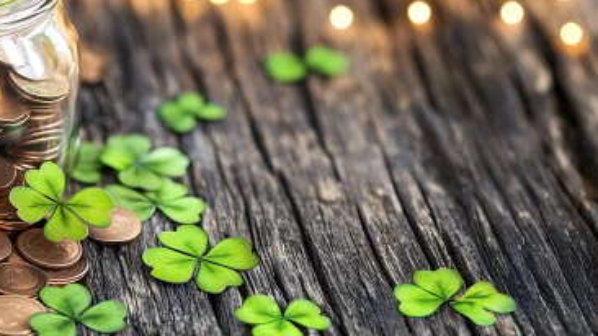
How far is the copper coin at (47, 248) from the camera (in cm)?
70.1
